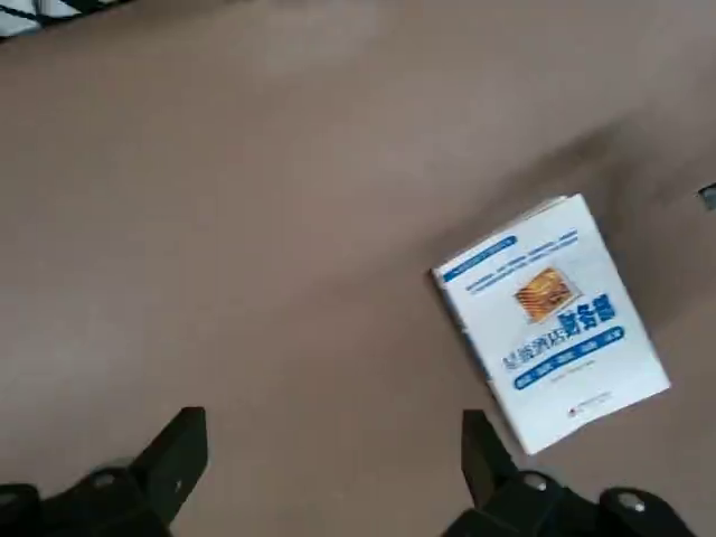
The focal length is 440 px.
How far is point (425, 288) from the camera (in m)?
0.462
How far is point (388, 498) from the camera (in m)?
0.457
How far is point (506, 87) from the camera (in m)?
0.480
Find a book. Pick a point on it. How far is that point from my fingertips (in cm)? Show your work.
Where the fingertips would meet: pixel (337, 415), depth: about 15.6 cm
Book: pixel (538, 299), depth: about 46.0 cm
Ahead = object depth - fingertip depth = 46.0 - 15.6 = 30.4 cm
Right of the fingertips: about 19.8 cm
Down from the fingertips: about -2.4 cm
Total distance = sqrt(ahead^2 + right^2 + down^2) = sqrt(30.4^2 + 19.8^2 + (-2.4)^2) = 36.4 cm
